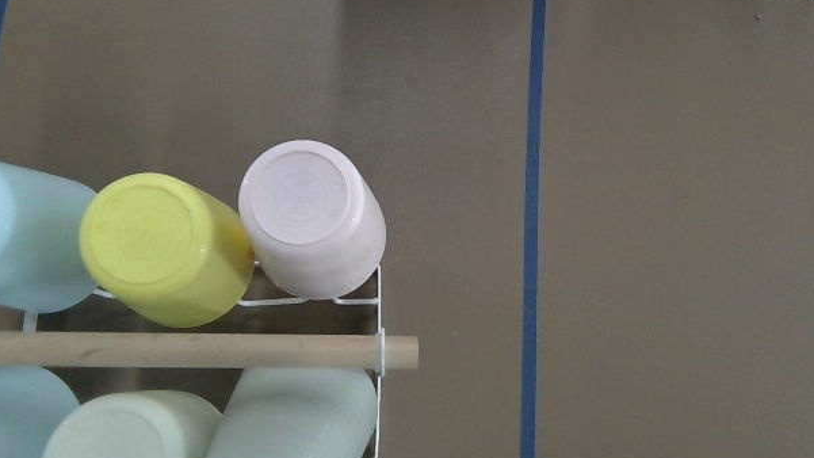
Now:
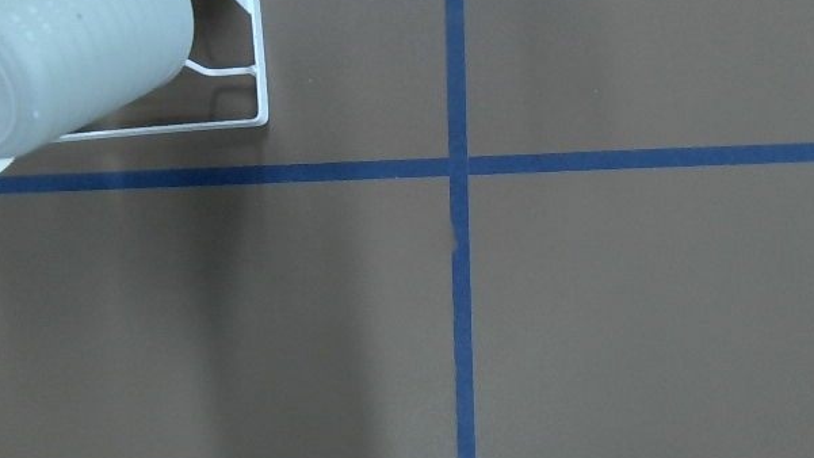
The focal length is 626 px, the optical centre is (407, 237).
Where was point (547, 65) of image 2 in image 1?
[598, 433]
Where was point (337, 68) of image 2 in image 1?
[436, 418]
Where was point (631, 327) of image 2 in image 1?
out of view
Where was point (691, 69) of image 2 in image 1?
[703, 447]
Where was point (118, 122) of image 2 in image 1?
hidden
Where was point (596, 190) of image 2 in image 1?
out of view
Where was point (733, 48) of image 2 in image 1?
[733, 433]
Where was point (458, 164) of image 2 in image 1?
out of view
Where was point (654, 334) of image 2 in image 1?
out of view
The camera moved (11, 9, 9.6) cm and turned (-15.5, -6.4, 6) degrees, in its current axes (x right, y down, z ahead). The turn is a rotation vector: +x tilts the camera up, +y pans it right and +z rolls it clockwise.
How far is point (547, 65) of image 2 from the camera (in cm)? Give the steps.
In image 1: (598, 433)
Lens distortion: small
With the camera's turn undone = (598, 433) rotated by (15.5, 6.4, -6) degrees = (679, 238)
Parallax in y = 238 - 65 = 173 px
Pixels from centre = 238 - 237 = 1 px
Depth = (focal length × move down - pixels from centre × move ahead) / parallax = (626 × 9 - 1 × 9.6) / 173 = (5634 - 9.6) / 173 = 5624.4 / 173 = 32.5 cm
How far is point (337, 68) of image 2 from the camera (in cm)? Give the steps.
In image 1: (436, 418)
Lens distortion: small
With the camera's turn undone = (436, 418) rotated by (15.5, 6.4, -6) degrees = (514, 238)
Parallax in x = 514 - 337 = 177 px
Pixels from centre = 514 - 407 = 107 px
Depth = (focal length × move right - pixels from centre × move ahead) / parallax = (626 × 11 - 107 × 9.6) / 177 = (6886 - 1027.2) / 177 = 5858.8 / 177 = 33.1 cm
